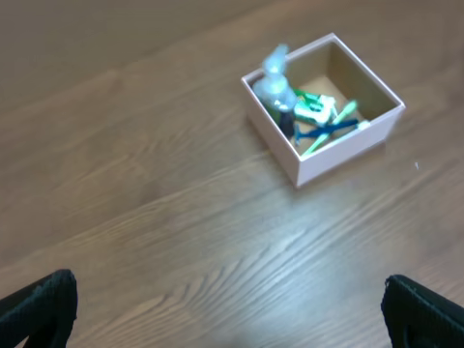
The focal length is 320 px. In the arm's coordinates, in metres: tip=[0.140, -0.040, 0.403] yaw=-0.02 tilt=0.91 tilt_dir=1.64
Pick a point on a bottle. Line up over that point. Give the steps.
Bottle: pixel (274, 88)
Spot straight below the gripper: (262, 318)
Offset right in the image ≈ 0.031 m
Offset up in the image ≈ 0.321 m
Image right, in the arm's axes = (cos(yaw), sin(yaw)) = (cos(-0.02), sin(-0.02)) = (1.000, -0.020)
Image up, in the arm's axes = (-sin(yaw), cos(yaw)) = (0.020, 1.000)
Move = offset right × image right + offset up × image up = 0.031 × (1.000, -0.020) + 0.321 × (0.020, 1.000) = (0.037, 0.320) m
Goal = tip + move = (0.140, -0.040) + (0.037, 0.320) = (0.177, 0.280) m
Distance to move = √(0.037² + 0.320²) = 0.322 m
Lined up to begin with (within 0.02 m)? 0.322 ≥ 0.02, so no
